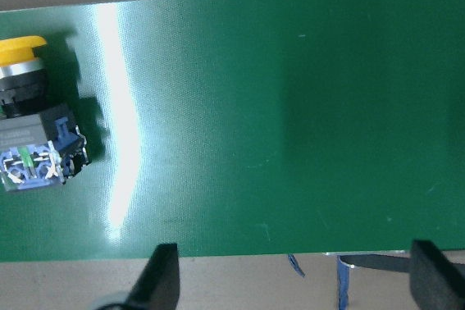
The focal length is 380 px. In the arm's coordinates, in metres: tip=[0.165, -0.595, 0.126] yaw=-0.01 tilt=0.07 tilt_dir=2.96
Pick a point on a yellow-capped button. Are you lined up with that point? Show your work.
Yellow-capped button: at (15, 49)
Where the gripper would land: (293, 207)
Error right in the image ≈ -0.141 m
Error up in the image ≈ 0.091 m
Image right, in the arm's axes = (cos(yaw), sin(yaw)) = (cos(-0.01), sin(-0.01)) = (1.000, -0.010)
Image up, in the arm's axes = (-sin(yaw), cos(yaw)) = (0.010, 1.000)
Move = error right × image right + error up × image up = -0.141 × (1.000, -0.010) + 0.091 × (0.010, 1.000) = (-0.140, 0.092) m
Target = tip + move = (0.165, -0.595) + (-0.140, 0.092) = (0.025, -0.503) m
Distance to move = √((-0.140)² + 0.092²) = 0.168 m
Lined up (within 0.02 m)? 0.168 ≥ 0.02, so no
